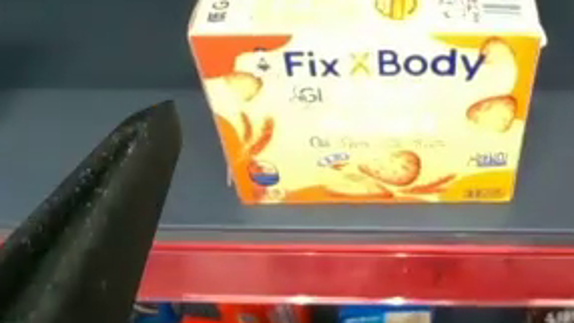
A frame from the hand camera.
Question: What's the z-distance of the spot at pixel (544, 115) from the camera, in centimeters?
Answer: 45.7

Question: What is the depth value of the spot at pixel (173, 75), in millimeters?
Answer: 543

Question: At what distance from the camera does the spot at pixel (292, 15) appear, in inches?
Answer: 13.3

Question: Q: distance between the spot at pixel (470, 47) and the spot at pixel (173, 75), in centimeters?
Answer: 28.3

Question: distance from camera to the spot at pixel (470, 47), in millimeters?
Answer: 321

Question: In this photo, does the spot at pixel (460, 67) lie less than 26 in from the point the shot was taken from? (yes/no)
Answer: Yes

